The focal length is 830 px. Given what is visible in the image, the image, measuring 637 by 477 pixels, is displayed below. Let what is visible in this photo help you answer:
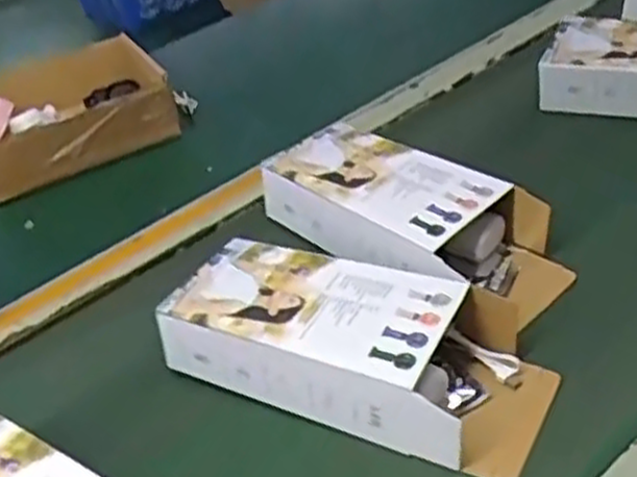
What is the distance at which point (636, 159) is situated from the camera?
0.789 metres

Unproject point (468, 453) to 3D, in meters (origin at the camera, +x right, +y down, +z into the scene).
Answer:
(0.090, 0.129, 0.489)

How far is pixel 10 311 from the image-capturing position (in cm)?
67.2

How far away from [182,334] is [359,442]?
0.140 meters

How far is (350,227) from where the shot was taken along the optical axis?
646mm

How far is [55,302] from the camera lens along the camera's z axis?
26.88 inches

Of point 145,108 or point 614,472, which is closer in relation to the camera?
point 614,472

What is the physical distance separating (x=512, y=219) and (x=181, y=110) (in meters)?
0.442

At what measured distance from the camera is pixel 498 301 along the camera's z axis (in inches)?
21.15

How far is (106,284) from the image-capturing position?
693mm

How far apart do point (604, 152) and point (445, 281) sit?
33.9cm

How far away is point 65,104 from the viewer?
984 mm

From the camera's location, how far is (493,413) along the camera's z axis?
510 mm

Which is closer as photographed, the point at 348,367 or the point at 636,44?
the point at 348,367

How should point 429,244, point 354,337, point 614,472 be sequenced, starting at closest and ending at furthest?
point 614,472 → point 354,337 → point 429,244

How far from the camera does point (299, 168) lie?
684 millimetres

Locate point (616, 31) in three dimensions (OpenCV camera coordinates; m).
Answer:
(0.283, -0.196, 0.781)

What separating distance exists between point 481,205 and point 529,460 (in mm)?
203

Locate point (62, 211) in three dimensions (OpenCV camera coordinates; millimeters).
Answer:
(-275, -28, 910)

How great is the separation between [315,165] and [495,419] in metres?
0.275

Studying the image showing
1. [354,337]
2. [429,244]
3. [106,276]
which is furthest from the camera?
[106,276]

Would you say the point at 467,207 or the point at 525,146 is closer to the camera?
the point at 467,207

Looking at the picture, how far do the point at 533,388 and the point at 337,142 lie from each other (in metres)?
0.292
